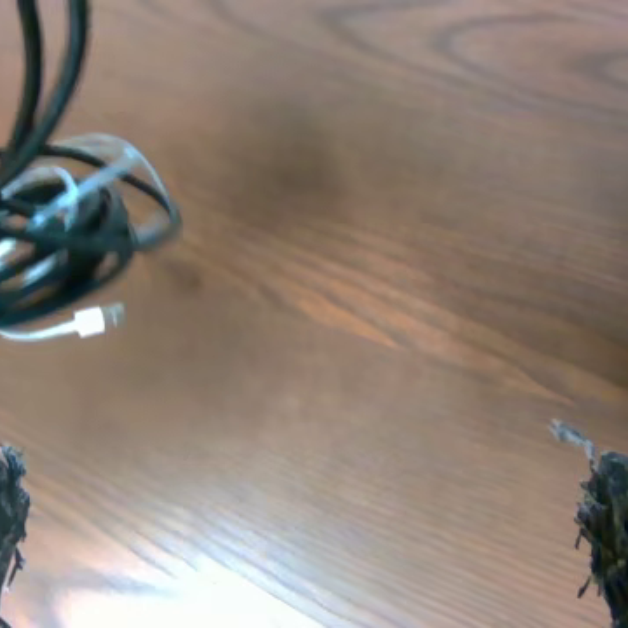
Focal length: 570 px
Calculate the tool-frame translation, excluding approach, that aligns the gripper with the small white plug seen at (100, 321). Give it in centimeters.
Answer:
Left by 13.6 cm, down by 10.2 cm.
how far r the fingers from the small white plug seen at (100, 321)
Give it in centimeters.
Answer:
33.5 cm.
